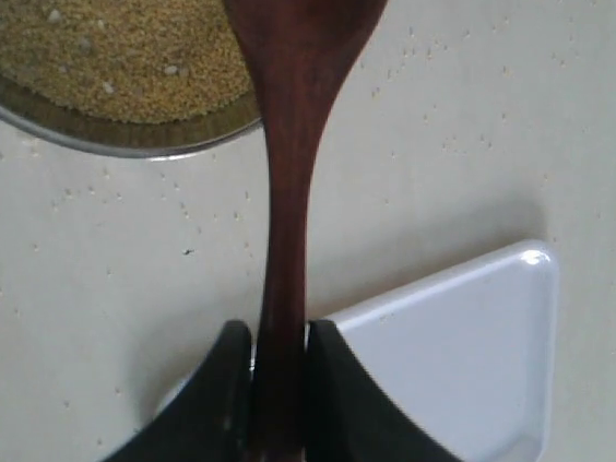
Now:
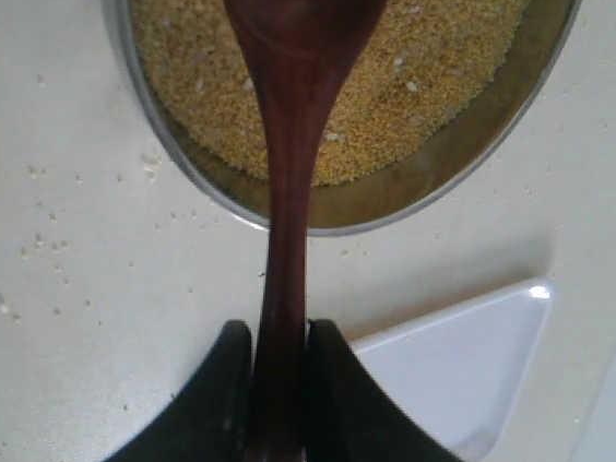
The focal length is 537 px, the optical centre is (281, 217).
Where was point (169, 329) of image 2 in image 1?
[96, 315]
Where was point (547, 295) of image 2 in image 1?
[550, 263]
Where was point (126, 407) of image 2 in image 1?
[67, 404]
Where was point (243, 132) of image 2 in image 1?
[62, 69]
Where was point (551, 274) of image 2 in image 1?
[551, 239]
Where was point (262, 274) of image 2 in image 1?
[188, 251]
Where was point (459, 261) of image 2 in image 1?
[424, 227]
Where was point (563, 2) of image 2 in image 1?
out of view
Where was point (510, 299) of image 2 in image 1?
[505, 268]
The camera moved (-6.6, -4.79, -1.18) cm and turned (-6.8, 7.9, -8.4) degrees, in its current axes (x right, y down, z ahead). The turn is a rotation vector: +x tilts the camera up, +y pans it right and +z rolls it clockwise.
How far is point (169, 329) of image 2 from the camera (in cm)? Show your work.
Match in image 1: (96, 315)
Lens distortion: small
Without the rotation = (96, 315) rotated by (6.8, -7.9, 8.4) degrees = (3, 219)
Disparity in x = 3 - 169 = -166 px
Pixels from centre = 3 - 281 = -278 px
Depth = (focal length * move right - pixels from centre * move ahead) / disparity = (537 * (-6.6) - (-278) * (-1.18)) / (-166) = (-3544.2 - 328.04) / (-166) = -3872.24 / (-166) = 23.3 cm
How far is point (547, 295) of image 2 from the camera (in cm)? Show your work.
Match in image 1: (550, 263)
Lens distortion: small
Without the rotation = (550, 263) rotated by (6.8, -7.9, 8.4) degrees = (457, 230)
Disparity in x = 457 - 547 = -90 px
Pixels from centre = 457 - 281 = 176 px
Depth = (focal length * move right - pixels from centre * move ahead) / disparity = (537 * (-6.6) - 176 * (-1.18)) / (-90) = (-3544.2 - (-207.68)) / (-90) = -3336.52 / (-90) = 37.1 cm
